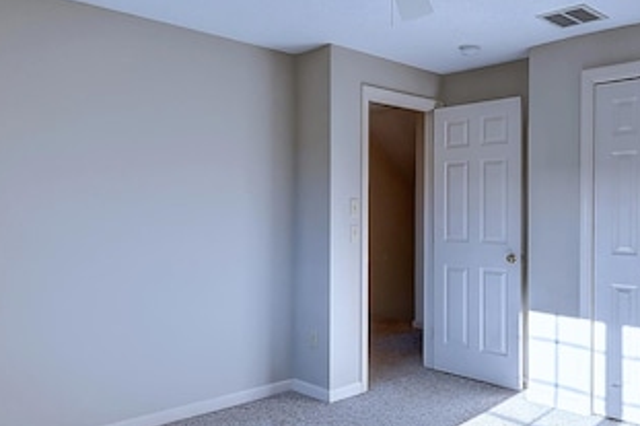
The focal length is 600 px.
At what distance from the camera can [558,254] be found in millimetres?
3788

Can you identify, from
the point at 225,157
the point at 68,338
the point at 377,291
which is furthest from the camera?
the point at 377,291

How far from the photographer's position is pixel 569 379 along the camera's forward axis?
3.74 meters

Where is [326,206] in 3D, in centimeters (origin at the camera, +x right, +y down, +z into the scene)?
(6, -4, 412)

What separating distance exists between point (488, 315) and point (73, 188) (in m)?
2.91

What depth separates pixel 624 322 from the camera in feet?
11.3

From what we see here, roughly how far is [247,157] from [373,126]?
255 centimetres

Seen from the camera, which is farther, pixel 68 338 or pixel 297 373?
pixel 297 373

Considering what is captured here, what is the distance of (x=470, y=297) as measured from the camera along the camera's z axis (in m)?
4.49

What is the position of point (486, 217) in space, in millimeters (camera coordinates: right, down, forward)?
(1264, 29, 4363)

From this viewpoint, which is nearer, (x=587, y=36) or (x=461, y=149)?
(x=587, y=36)

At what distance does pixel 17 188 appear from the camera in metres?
3.26

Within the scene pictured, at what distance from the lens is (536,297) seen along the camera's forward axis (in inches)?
155

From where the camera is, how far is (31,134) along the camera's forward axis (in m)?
3.30

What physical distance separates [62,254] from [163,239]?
576 mm

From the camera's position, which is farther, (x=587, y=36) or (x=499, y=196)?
(x=499, y=196)

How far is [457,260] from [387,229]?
2404mm

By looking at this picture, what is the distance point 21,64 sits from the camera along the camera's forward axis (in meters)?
3.27

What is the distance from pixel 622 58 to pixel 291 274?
2648 mm

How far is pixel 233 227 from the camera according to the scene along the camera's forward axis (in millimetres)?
4099

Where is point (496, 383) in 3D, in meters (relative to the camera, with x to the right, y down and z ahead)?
(1.32, 1.26, 4.30)

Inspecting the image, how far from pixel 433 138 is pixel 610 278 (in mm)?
1807

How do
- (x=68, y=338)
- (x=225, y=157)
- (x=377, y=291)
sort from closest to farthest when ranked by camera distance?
(x=68, y=338), (x=225, y=157), (x=377, y=291)
